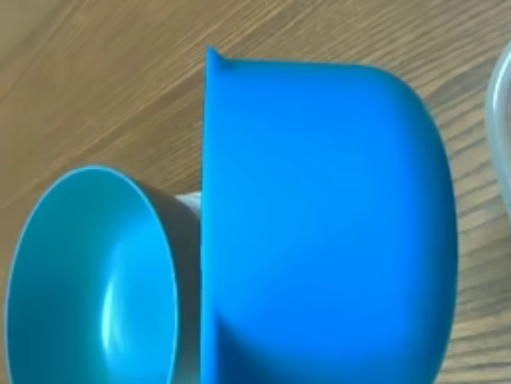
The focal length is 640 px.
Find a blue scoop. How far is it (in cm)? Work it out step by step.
Pixel: (327, 225)
Endpoints: (203, 241), (456, 241)
Span in the image = 456 - 203 = 253 px
Real span ≈ 3.8 cm
Depth = focal length × real span / span in the image = 640 × 3.8 / 253 = 9.6 cm
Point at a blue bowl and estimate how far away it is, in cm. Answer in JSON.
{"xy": [105, 266], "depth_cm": 42.4}
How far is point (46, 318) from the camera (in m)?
0.414
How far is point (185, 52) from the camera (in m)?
0.466
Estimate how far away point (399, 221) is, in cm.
9.2
